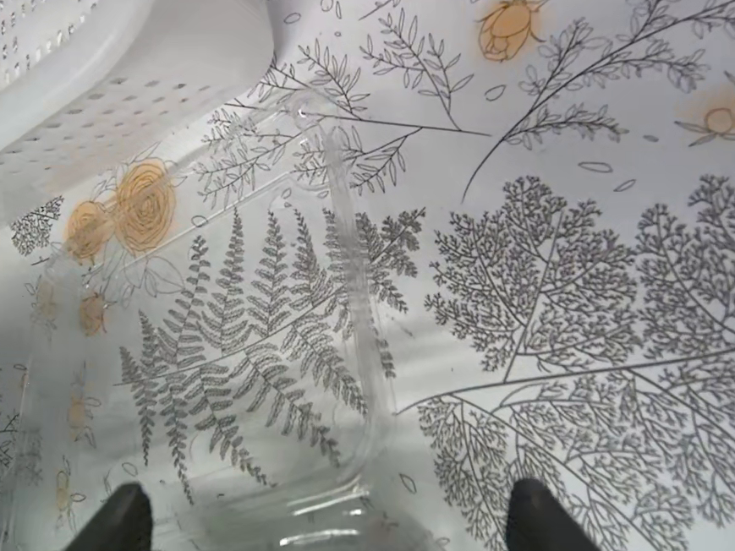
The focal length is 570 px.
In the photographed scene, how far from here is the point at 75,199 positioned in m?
0.278

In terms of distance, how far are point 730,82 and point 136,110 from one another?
18.4 cm

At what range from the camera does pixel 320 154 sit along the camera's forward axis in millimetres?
215

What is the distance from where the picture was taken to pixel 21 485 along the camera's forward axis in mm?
287

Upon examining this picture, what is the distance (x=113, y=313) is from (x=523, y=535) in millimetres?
227

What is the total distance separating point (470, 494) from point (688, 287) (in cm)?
8.6

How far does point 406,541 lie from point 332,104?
14.4 cm

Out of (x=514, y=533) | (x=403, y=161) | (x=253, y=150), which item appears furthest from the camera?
(x=253, y=150)

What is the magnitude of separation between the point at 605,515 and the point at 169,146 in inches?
8.23

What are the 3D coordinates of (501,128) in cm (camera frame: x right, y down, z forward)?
(4.3, -4.6, 18.7)

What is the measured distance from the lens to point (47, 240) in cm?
28.6

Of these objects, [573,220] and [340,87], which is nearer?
[573,220]

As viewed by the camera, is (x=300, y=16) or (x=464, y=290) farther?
(x=300, y=16)

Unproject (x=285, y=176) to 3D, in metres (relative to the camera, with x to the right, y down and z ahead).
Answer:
(-0.033, -0.038, 0.223)

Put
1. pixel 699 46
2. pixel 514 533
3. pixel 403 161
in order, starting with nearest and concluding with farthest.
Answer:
pixel 514 533, pixel 699 46, pixel 403 161

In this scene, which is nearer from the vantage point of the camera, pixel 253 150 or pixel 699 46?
pixel 699 46

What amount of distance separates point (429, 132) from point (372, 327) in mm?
67

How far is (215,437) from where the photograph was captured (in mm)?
235

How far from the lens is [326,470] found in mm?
213

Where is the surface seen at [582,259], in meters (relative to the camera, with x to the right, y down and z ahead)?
(0.063, -0.006, 0.177)

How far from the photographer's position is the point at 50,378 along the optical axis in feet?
0.920

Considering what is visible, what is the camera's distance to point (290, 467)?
21.9cm

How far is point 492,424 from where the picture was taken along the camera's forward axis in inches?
7.40
